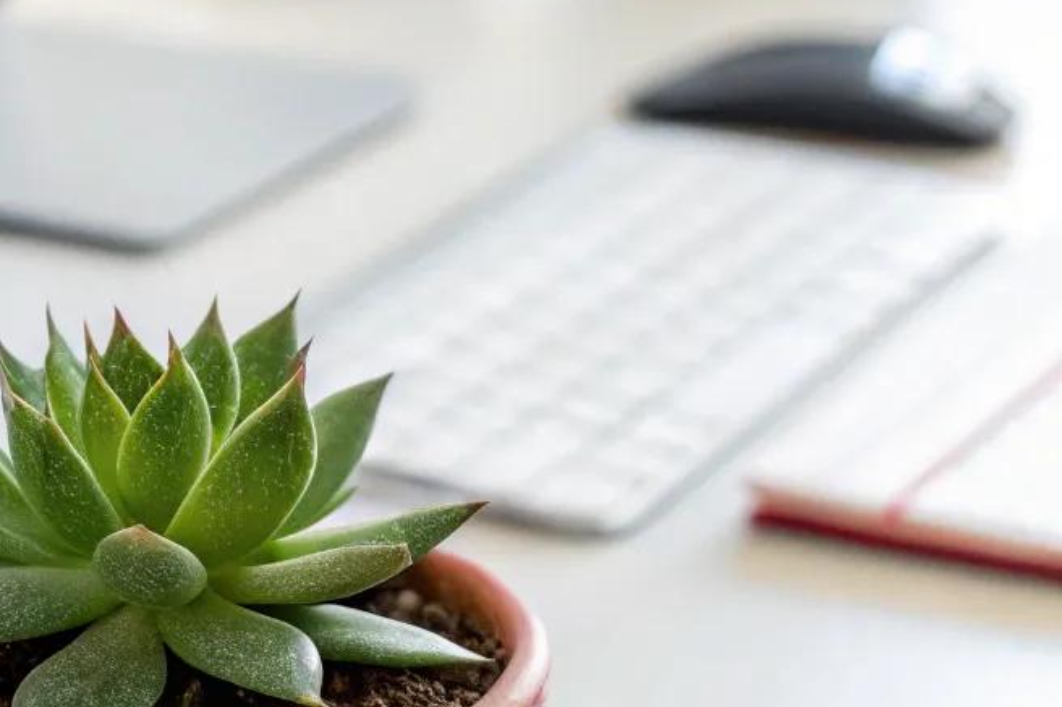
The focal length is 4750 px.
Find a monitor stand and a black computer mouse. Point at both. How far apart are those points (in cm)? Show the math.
Monitor stand: at (114, 125), depth ~ 113.6 cm
Black computer mouse: at (839, 88), depth ~ 113.0 cm
Difference across the image ~ 17.3 cm
Depth difference = 113.6 - 113.0 = 0.6 cm
Total distance = sqrt(difference across the image**2 + depth difference**2) = sqrt(17.3**2 + 0.6**2) = 17.3 cm
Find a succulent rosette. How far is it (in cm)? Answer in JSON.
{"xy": [152, 528], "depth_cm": 71.7}
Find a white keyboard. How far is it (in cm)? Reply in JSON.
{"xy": [638, 313], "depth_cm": 101.7}
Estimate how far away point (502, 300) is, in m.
1.018
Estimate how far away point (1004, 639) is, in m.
0.886
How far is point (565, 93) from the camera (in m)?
1.177
